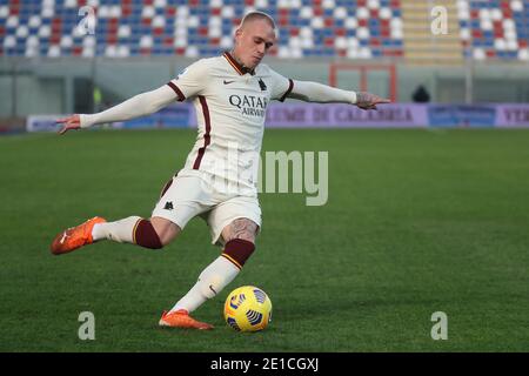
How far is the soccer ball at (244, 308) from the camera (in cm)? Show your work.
Edges: (223, 308), (272, 308)
Real size ≈ 31.7 cm
Size in pixels = 272 - 223 = 49 px
Focal length ≈ 2280 px
Depth = focal length × real size / size in pixels = 2280 × 31.7 / 49 = 1475.0 cm
